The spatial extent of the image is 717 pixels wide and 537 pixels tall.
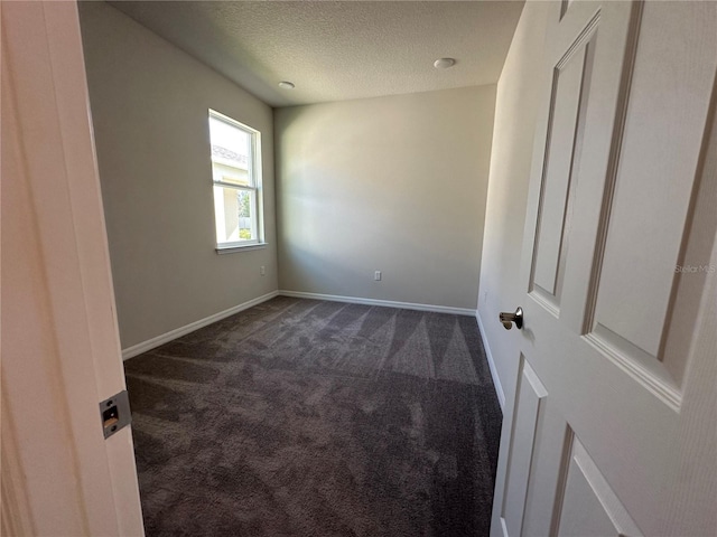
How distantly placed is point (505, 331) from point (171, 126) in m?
3.35

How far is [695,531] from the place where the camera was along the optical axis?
0.99ft

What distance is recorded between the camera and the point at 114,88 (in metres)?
2.21

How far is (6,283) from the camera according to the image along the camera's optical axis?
317 mm

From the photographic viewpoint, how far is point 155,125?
2506mm

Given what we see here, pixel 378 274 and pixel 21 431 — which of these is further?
pixel 378 274

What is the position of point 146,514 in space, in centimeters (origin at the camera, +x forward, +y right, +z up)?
(116, -87, -100)

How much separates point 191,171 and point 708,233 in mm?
3422

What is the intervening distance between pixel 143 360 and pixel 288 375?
4.18 feet

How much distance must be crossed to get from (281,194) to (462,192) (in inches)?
99.6

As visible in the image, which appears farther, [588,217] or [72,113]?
[588,217]

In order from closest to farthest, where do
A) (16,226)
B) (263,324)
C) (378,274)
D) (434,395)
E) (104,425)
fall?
(16,226) → (104,425) → (434,395) → (263,324) → (378,274)

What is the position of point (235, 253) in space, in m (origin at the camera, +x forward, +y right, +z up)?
(3.57, -1.54, 0.19)

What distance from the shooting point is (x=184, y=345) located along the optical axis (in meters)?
2.69

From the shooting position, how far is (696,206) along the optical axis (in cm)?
33

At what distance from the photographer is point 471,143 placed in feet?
11.0

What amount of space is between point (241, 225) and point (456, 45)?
3.09 meters

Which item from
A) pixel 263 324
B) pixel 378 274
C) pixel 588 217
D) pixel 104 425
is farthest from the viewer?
pixel 378 274

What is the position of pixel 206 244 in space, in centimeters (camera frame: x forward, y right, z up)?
(313, -168, 27)

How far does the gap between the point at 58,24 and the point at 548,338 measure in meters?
1.00

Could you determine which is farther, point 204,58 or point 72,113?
point 204,58

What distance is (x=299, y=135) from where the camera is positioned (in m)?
3.97

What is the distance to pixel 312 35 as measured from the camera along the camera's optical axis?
2.38 m
